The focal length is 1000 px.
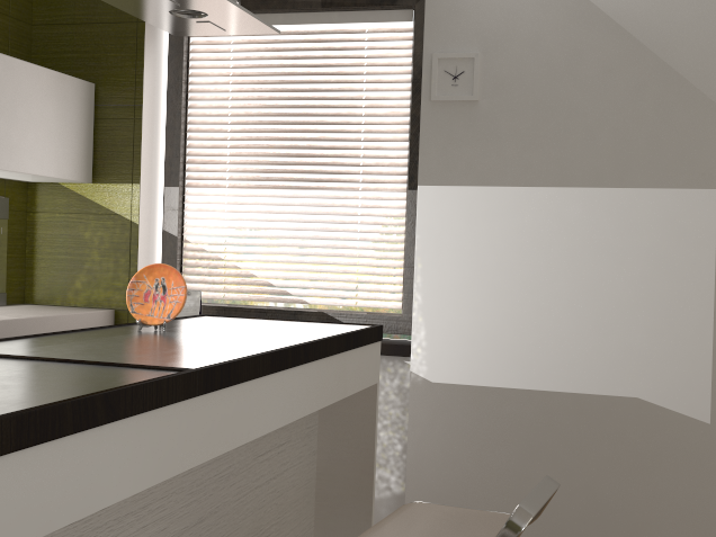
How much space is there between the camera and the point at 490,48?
12.4 ft

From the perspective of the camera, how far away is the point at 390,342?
158 inches

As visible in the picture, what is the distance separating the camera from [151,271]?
2882 mm

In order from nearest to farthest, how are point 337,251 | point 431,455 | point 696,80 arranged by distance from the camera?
point 696,80, point 431,455, point 337,251

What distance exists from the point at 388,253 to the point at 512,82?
904 millimetres

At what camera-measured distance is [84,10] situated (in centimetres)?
438

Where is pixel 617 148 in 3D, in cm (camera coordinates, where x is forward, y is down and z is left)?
(366, -44, -95)

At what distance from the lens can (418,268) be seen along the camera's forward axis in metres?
3.87

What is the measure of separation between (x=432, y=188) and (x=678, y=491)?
1.44 metres

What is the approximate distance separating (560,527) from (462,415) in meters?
0.55

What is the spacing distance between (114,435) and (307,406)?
3.37ft

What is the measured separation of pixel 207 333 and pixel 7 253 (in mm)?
1889

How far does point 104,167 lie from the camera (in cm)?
436

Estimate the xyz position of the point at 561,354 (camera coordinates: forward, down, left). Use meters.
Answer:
(3.72, 0.32, -0.76)

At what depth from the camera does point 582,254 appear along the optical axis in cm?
370

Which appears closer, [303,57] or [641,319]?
[641,319]

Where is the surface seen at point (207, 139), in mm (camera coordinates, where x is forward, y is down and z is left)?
(4434, -573, 666)

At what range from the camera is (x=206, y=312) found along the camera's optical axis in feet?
14.4

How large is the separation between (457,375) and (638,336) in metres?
0.69

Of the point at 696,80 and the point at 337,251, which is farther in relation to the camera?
the point at 337,251

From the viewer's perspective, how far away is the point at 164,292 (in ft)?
9.40

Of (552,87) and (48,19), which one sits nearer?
(552,87)

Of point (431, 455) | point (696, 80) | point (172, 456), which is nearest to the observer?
point (172, 456)
